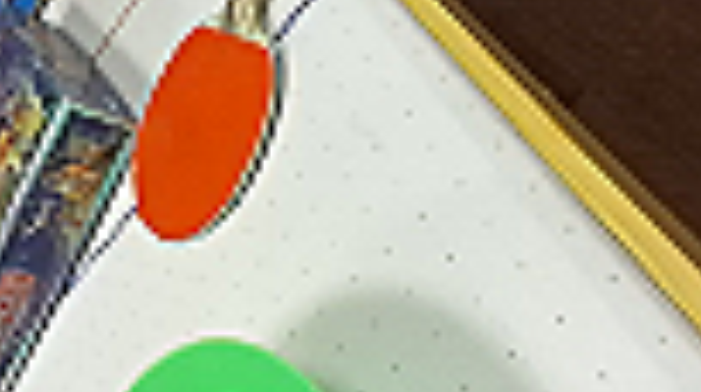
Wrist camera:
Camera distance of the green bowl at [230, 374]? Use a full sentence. The camera depth at the green bowl at [230, 374] is 0.277 m.
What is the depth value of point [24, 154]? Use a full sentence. Relative to the camera, point [24, 154] sits at a depth of 0.473 m.
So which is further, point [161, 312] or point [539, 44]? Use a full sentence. Measured from the camera, the farther of point [161, 312] and point [539, 44] is point [539, 44].
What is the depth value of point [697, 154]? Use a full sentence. The distance from the camera to point [697, 154] is 0.949 m.
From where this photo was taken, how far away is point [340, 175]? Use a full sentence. Looking through the camera, point [340, 175] is about 0.339 m away.
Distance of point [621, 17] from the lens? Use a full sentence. The distance between the camera and point [621, 17] comes out to 1.073 m.
